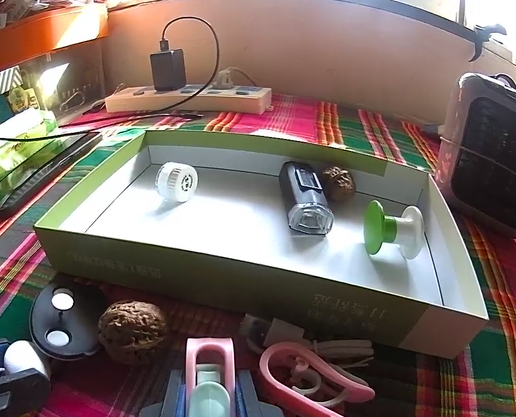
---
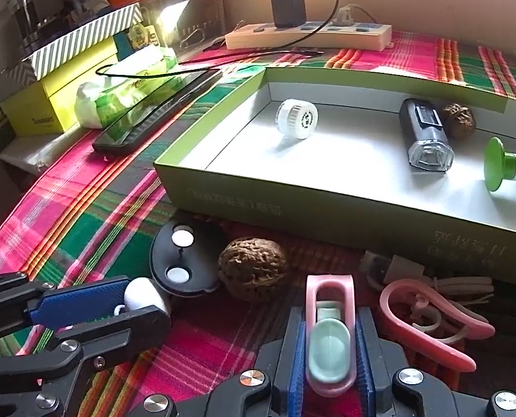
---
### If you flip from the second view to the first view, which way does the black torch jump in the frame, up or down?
down

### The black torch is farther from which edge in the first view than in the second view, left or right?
right

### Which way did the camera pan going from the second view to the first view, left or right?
right

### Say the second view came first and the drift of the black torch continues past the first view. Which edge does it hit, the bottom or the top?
the bottom

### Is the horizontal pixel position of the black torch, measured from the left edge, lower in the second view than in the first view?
no

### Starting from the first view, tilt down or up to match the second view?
down

